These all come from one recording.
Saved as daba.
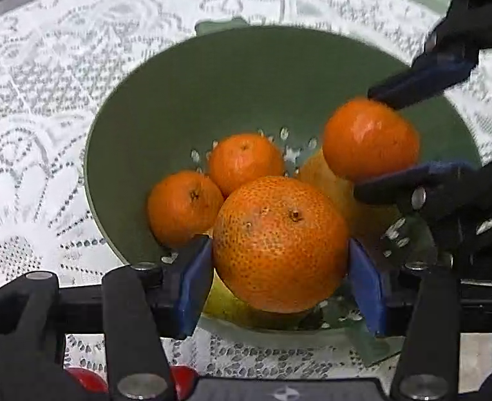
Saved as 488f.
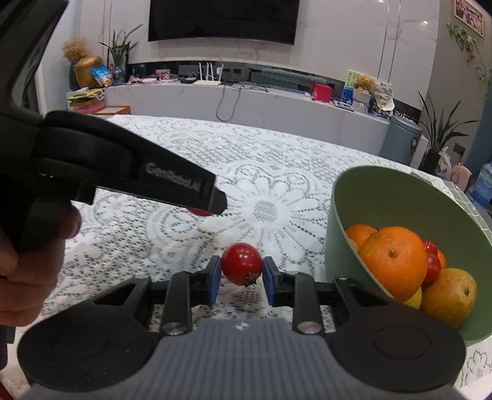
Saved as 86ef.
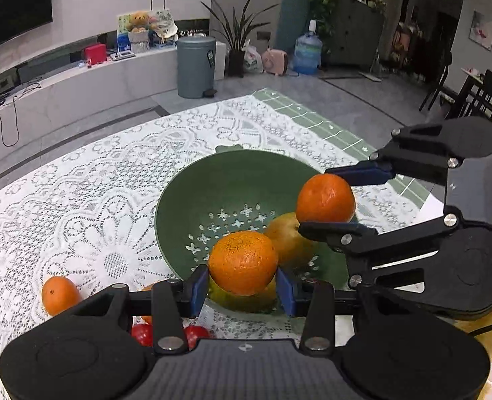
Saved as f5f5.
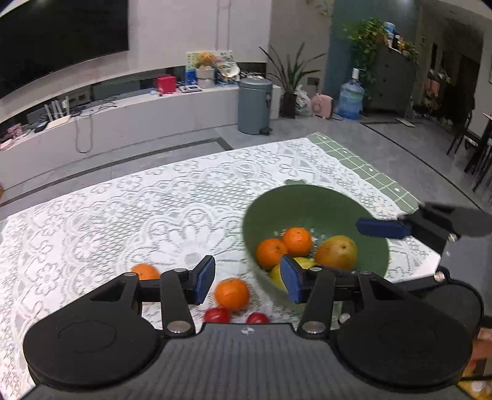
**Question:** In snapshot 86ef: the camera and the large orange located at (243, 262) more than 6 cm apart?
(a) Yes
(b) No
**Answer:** a

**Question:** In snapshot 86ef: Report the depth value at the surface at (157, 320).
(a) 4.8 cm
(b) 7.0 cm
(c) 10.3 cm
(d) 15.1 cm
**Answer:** b

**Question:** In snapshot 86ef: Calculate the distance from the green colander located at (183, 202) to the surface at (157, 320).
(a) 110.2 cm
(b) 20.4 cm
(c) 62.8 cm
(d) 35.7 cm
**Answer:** b

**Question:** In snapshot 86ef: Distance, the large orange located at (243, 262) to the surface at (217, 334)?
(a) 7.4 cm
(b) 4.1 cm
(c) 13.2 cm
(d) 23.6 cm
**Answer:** c

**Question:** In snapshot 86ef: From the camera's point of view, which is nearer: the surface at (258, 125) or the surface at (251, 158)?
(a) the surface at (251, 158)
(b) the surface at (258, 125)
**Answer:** a

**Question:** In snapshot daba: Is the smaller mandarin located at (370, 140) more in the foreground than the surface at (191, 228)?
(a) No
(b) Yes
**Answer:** b

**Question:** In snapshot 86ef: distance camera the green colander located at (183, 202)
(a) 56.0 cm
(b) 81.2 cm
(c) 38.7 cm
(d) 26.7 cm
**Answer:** d

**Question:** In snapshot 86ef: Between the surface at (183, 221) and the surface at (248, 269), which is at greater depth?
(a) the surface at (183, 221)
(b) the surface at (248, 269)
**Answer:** a

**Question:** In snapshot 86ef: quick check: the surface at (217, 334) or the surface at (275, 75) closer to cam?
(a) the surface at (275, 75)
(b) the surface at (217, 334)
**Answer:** b

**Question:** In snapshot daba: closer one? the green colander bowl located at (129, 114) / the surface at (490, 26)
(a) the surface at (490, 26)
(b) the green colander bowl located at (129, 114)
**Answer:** a

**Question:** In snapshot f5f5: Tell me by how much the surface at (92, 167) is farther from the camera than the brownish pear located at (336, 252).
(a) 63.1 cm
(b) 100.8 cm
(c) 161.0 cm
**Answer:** b

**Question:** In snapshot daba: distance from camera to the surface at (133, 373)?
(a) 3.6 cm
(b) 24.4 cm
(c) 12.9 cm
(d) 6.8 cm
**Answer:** d

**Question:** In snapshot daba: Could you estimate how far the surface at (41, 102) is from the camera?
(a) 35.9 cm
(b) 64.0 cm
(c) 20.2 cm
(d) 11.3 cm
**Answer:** a

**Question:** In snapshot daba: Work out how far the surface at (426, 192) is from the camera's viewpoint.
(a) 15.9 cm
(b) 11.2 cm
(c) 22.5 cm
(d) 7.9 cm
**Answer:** a

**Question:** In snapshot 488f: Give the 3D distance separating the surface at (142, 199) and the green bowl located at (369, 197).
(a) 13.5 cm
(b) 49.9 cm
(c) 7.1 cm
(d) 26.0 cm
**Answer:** d

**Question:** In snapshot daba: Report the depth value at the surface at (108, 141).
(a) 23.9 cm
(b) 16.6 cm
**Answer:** a

